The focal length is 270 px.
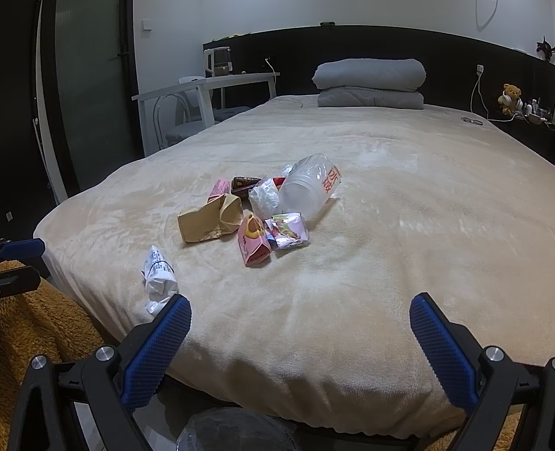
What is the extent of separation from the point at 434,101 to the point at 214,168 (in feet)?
5.823

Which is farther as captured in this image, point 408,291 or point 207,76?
point 207,76

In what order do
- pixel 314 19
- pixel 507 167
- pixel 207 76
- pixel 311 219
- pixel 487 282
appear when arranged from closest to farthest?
pixel 487 282
pixel 311 219
pixel 507 167
pixel 314 19
pixel 207 76

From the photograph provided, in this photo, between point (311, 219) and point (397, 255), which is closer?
point (397, 255)

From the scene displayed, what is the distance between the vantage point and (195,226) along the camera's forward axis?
36.3cm

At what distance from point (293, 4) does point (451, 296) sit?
2.278 meters

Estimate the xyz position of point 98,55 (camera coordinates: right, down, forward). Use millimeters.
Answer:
(-1123, -1017, 1140)

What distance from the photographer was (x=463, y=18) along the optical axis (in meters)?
1.177

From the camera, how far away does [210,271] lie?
32.9cm

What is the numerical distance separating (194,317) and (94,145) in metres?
1.582

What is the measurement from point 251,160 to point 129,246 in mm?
342

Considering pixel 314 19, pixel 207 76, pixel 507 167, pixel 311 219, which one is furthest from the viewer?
pixel 207 76

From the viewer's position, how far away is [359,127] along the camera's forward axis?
765 millimetres

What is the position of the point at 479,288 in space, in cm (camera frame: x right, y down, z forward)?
(22.8, 7.4, 24.1)

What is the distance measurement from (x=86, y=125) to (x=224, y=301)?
1583 millimetres

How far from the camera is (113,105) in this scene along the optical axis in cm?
138.2

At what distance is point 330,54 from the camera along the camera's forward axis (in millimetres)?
1711

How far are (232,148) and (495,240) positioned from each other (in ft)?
2.156

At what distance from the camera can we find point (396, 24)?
143.2 cm

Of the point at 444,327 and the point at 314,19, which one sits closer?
the point at 444,327

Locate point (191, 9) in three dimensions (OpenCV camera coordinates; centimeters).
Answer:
(-78.5, -184.3, 170.5)

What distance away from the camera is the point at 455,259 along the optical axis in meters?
0.286

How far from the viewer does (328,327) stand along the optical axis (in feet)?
0.794
